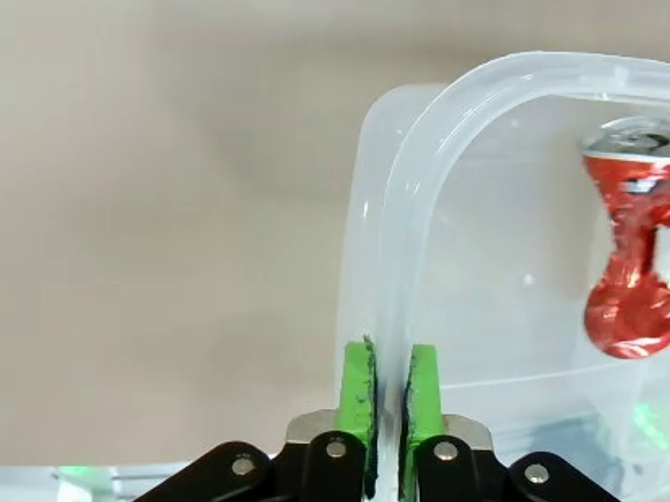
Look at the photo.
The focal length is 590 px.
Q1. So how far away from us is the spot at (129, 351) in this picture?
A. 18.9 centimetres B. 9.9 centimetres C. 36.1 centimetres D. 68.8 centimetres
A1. C

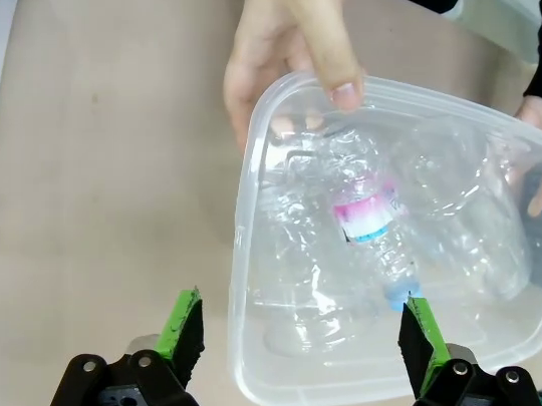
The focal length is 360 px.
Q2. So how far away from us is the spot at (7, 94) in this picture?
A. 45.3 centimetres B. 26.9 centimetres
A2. B

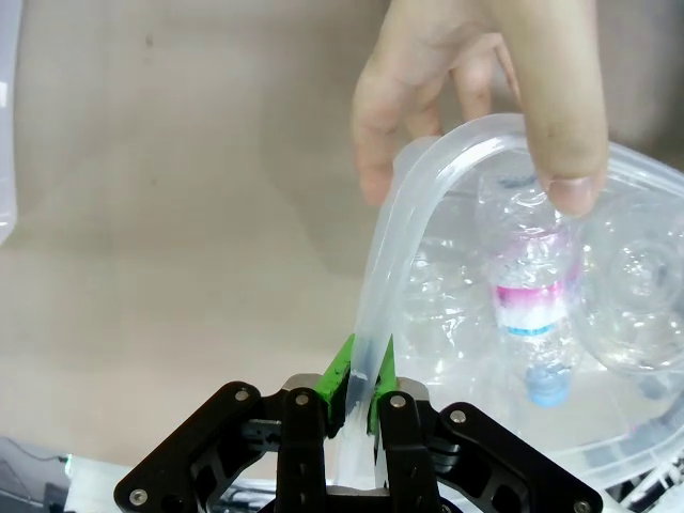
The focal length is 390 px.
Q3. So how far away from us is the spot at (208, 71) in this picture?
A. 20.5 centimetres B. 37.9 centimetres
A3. A

